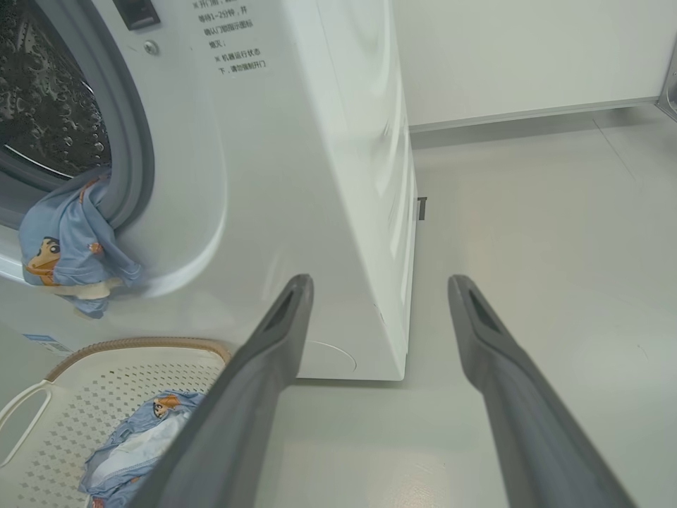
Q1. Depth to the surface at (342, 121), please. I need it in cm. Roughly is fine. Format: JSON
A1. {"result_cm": 24}

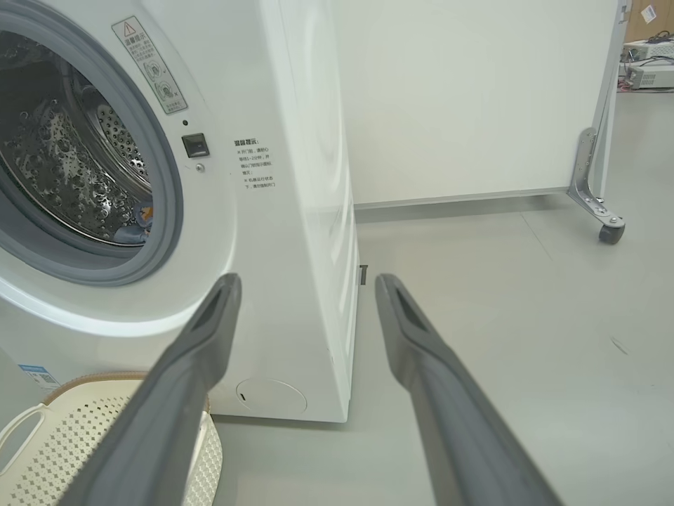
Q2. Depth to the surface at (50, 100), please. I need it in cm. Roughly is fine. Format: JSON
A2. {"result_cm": 50}

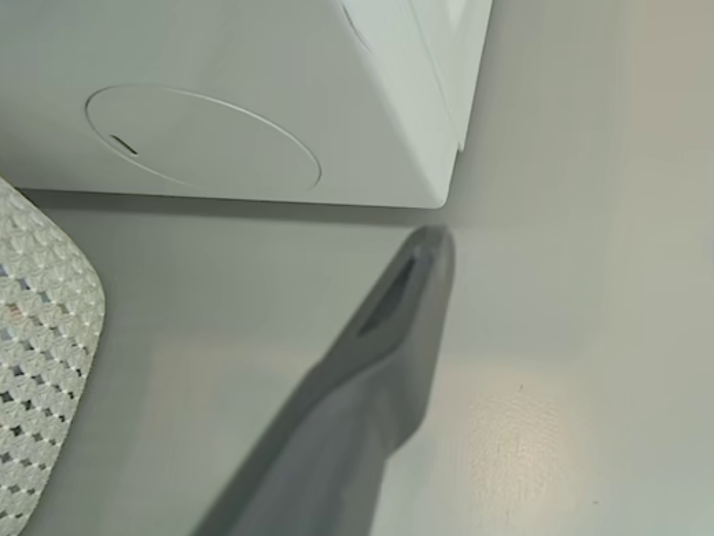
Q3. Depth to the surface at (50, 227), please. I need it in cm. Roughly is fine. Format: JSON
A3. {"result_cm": 40}

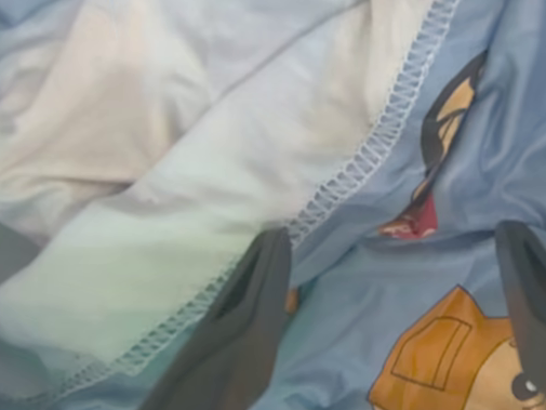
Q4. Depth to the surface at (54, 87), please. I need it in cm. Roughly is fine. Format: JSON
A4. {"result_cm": 11}

